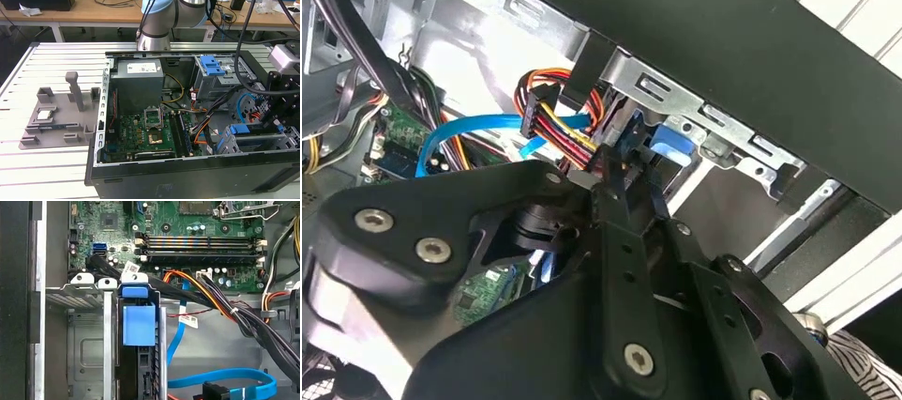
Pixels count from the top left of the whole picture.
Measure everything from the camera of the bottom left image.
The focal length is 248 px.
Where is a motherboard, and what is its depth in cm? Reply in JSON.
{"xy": [187, 209], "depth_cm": 30.9}
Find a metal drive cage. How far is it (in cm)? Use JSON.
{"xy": [84, 352], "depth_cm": 31.2}
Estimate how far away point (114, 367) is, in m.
0.167
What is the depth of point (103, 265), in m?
0.246
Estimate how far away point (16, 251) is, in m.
0.144
